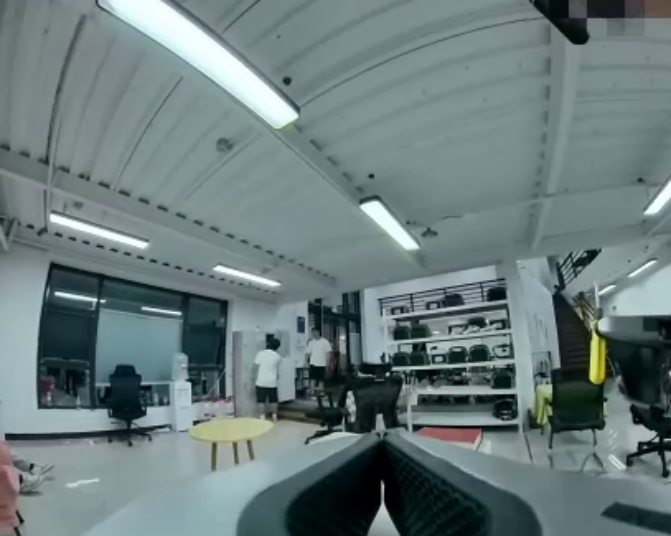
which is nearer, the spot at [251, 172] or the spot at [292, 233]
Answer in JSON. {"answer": "spot at [251, 172]"}
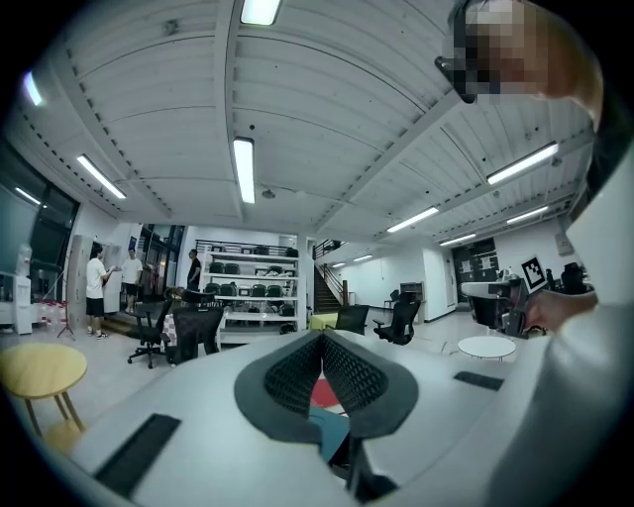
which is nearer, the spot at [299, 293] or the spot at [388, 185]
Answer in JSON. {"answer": "spot at [388, 185]"}
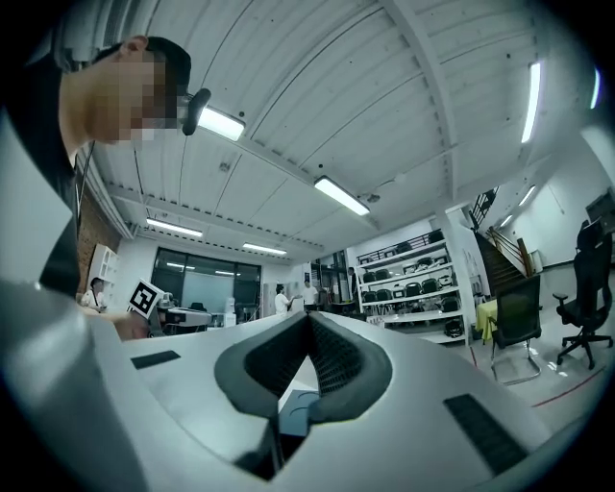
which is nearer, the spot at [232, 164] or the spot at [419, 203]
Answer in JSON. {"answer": "spot at [232, 164]"}
